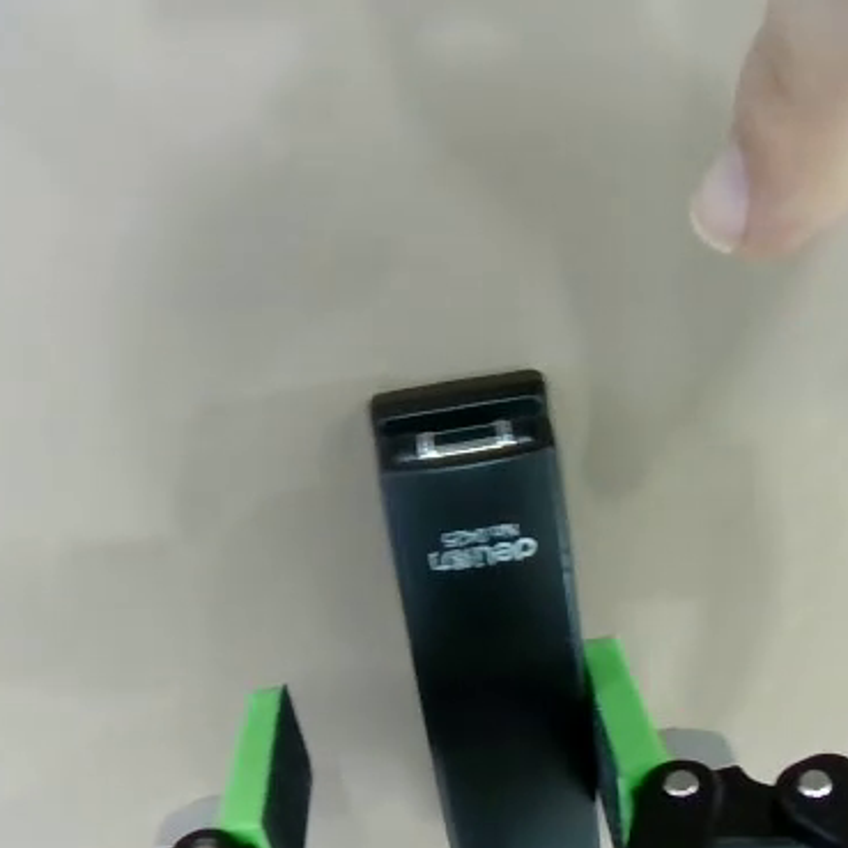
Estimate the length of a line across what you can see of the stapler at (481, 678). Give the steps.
Actual span ≈ 2.8 cm
Edge pixels: (419, 688), (585, 664)
Span in pixels = √((585 − 419)² + (688 − 664)²) = 168 px
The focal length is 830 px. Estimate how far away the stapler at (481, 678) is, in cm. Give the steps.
Depth = focal length × actual span / span in pixels = 830 × 2.8 / 168 = 13.8 cm
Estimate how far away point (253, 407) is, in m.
0.143
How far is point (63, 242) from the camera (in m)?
0.127
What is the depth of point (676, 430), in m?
0.156
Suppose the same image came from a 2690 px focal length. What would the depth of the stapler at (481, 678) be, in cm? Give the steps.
Depth = focal length × actual span / span in pixels = 2690 × 2.8 / 168 = 44.8 cm
